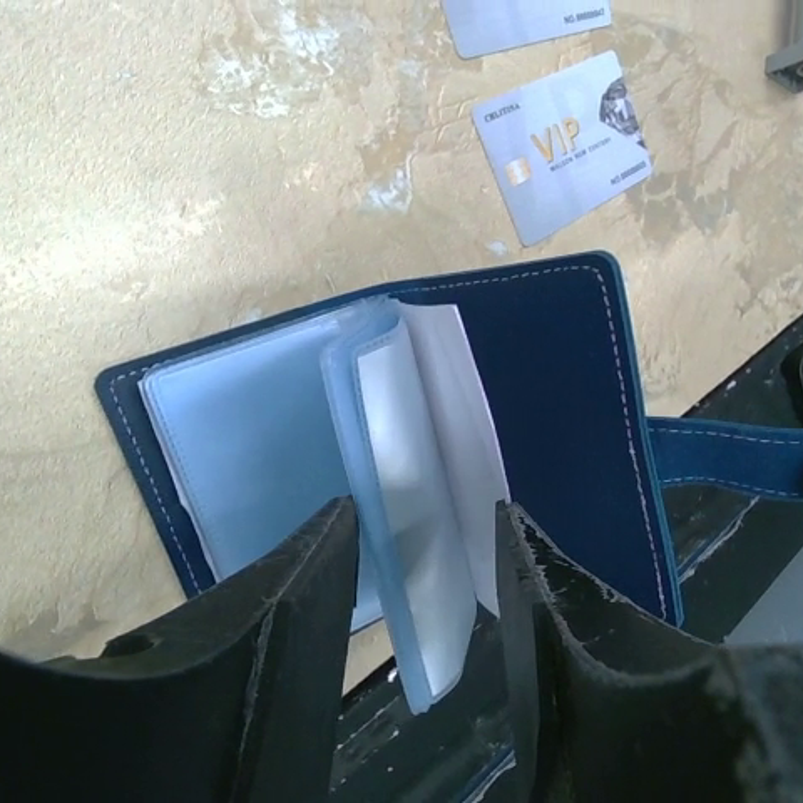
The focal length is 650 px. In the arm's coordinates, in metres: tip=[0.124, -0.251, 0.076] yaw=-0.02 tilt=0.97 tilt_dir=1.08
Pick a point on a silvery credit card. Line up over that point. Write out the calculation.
Silvery credit card: at (562, 138)
Going straight down, the gripper lands at: (421, 513)
Error right in the picture ≈ 0.101 m
Error up in the picture ≈ 0.129 m
Picture right, in the arm's axes = (cos(yaw), sin(yaw)) = (cos(-0.02), sin(-0.02)) = (1.000, -0.020)
Picture up, in the arm's axes = (-sin(yaw), cos(yaw)) = (0.020, 1.000)
Move = error right * picture right + error up * picture up = 0.101 * (1.000, -0.020) + 0.129 * (0.020, 1.000) = (0.104, 0.127) m
New position = tip + move = (0.124, -0.251) + (0.104, 0.127) = (0.228, -0.124) m
Distance to move = sqrt(0.104^2 + 0.127^2) = 0.164 m
Lined up before the move (within 0.02 m)? 0.164 >= 0.02, so no
